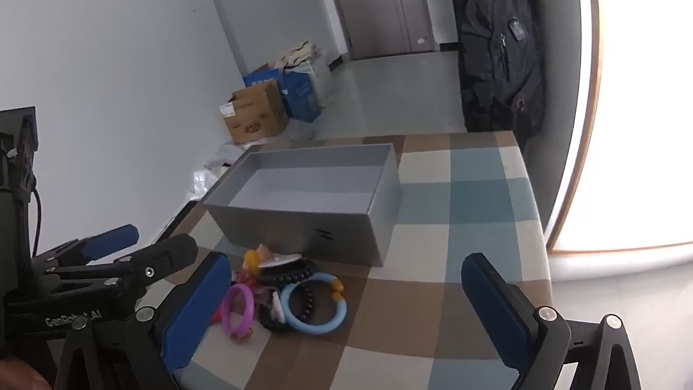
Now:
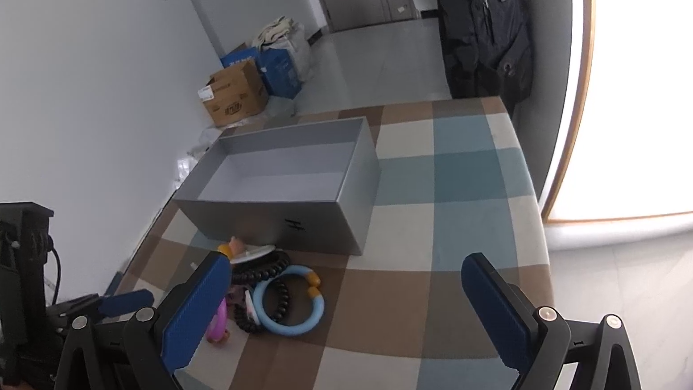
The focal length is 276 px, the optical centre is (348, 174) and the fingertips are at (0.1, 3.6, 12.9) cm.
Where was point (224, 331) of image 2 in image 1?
[248, 329]
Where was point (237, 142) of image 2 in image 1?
[266, 157]
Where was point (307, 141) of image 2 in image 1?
[339, 162]
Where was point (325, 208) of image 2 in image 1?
[356, 220]
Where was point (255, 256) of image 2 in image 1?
[282, 262]
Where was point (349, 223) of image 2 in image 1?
[375, 236]
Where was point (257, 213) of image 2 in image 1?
[288, 222]
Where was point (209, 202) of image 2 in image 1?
[241, 208]
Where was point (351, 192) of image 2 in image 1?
[379, 208]
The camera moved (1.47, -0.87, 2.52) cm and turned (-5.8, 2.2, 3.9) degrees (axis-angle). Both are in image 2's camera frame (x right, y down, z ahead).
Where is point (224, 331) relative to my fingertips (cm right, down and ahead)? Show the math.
Same point in image 1: (248, 329)
Lens distortion: too large to triangulate
Depth ≈ 17.2 cm
Right of the camera ≈ -9.6 cm
Down from the camera ≈ 12.2 cm
Offset = (right, down, depth) - fingertips = (-9.6, 12.2, 17.2) - (0.1, 3.6, 12.9) = (-9.7, 8.6, 4.3) cm
Is that point where the fingertips would close? no
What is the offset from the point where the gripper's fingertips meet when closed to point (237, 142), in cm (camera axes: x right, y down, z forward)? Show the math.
Same point in image 1: (266, 157)
Lens distortion: too large to triangulate
Depth ≈ 29.0 cm
Right of the camera ≈ -12.5 cm
Down from the camera ≈ -3.6 cm
Offset = (right, down, depth) - fingertips = (-12.5, -3.6, 29.0) - (0.1, 3.6, 12.9) = (-12.6, -7.2, 16.1) cm
Is that point where the fingertips would close? no
